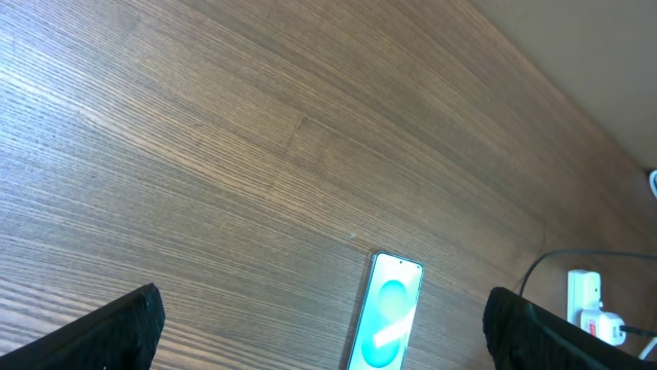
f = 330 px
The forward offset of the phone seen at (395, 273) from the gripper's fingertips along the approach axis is 22.1 cm.
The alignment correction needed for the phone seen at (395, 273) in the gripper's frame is 7.5 cm to the right and 18.0 cm down.
